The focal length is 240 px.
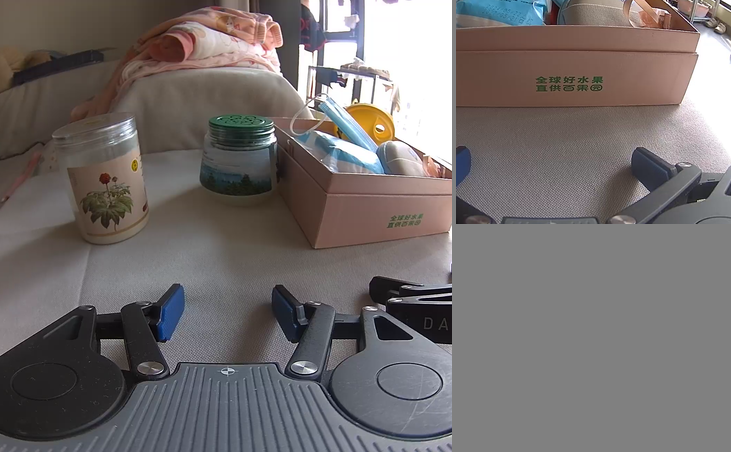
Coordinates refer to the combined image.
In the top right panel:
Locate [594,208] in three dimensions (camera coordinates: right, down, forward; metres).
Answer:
(0.002, 0.054, 0.131)

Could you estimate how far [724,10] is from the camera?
1.769 m

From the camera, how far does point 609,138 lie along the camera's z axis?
0.170 m

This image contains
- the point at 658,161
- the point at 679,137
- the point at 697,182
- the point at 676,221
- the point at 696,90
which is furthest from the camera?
the point at 696,90

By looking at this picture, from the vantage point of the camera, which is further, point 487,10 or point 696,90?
point 696,90

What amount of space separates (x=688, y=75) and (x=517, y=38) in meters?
0.132

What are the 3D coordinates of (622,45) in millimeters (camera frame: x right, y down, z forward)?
(20, -44, 159)

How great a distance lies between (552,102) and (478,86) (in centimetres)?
5.7

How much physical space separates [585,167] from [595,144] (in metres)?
0.020

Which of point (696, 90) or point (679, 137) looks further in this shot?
point (696, 90)

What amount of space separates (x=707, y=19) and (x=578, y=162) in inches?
83.24

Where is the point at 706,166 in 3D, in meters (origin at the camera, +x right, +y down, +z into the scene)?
(0.082, 0.039, 0.159)

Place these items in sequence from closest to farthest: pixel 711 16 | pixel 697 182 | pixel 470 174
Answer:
pixel 697 182, pixel 470 174, pixel 711 16

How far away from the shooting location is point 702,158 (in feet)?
0.541

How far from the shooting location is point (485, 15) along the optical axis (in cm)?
14.5

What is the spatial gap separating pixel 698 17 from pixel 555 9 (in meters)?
2.008

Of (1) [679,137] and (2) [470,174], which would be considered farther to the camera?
(1) [679,137]

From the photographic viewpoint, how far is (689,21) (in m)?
1.812

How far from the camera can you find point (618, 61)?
6.54 inches

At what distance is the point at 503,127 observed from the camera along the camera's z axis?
165mm

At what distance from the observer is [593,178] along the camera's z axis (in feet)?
0.476

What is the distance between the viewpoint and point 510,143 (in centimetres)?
15.6
